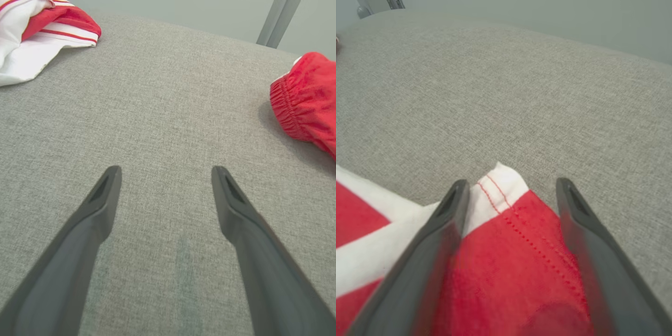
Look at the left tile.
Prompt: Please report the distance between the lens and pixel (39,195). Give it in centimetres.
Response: 14.5 cm

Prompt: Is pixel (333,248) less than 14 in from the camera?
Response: yes

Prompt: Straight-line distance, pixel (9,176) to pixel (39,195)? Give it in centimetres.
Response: 2.7 cm

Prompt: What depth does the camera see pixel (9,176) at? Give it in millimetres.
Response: 149 mm

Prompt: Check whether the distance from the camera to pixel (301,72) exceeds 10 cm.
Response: yes

